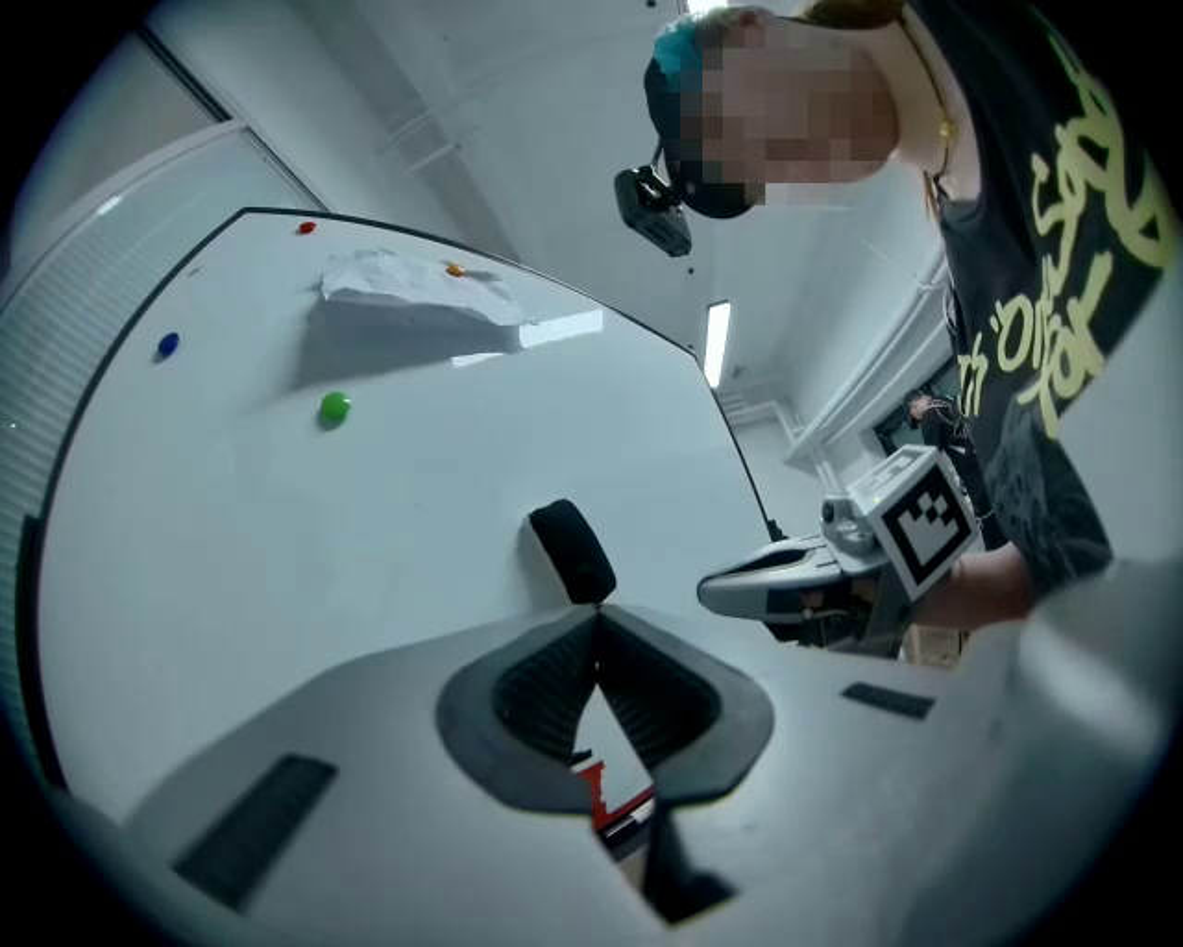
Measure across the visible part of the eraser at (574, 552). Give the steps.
True size ≈ 4.9 cm
Opposite edges: (554, 564), (597, 539)
Apparent size = √((597 - 554)² + (564 - 539)²) = 50 px
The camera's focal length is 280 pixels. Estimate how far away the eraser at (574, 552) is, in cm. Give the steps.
Distance from the camera = focal length × true size / apparent size = 280 × 4.9 / 50 = 27.4 cm
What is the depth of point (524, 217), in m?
1.689
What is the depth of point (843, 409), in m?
2.285
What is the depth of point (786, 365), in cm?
330.6
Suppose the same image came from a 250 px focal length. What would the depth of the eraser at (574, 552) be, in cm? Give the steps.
Distance from the camera = focal length × true size / apparent size = 250 × 4.9 / 50 = 24.5 cm
